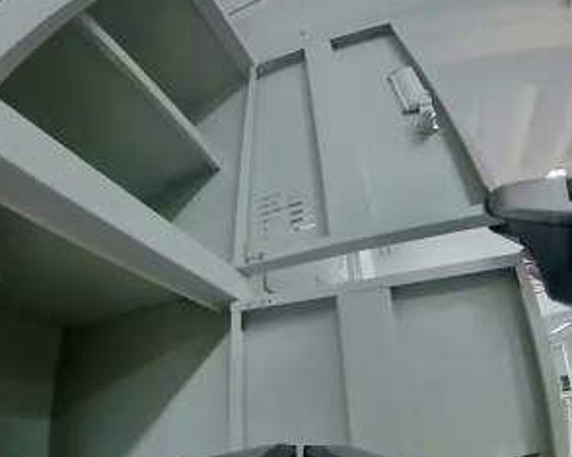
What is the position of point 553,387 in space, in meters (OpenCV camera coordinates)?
(0.189, 0.101, 0.139)

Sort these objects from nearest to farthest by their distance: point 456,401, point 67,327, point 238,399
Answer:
point 456,401
point 238,399
point 67,327

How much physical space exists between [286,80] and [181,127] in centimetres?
21.3

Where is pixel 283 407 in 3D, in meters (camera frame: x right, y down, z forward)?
(-0.003, 0.142, 0.205)

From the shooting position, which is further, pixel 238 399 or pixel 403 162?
pixel 403 162

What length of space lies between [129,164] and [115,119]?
0.256ft

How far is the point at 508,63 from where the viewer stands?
1.197m

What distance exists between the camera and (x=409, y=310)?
21.4 centimetres

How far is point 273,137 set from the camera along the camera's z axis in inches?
16.45

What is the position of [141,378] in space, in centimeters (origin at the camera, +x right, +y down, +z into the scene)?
(-17.5, 16.9, 29.6)

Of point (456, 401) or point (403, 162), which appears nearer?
point (456, 401)

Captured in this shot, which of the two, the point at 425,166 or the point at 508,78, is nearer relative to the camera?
the point at 425,166

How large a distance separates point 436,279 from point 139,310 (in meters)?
0.349

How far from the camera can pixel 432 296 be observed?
213 millimetres

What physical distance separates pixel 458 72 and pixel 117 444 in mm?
1794

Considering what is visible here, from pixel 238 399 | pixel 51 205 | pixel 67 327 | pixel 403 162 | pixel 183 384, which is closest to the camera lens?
pixel 51 205

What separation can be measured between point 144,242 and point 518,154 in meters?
4.496

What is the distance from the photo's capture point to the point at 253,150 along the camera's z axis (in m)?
0.414

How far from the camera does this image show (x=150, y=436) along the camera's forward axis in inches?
9.81

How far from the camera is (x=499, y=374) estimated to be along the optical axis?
0.165 m

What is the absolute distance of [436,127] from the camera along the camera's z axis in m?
0.296

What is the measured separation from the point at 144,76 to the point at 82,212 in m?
0.239

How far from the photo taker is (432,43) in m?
1.376
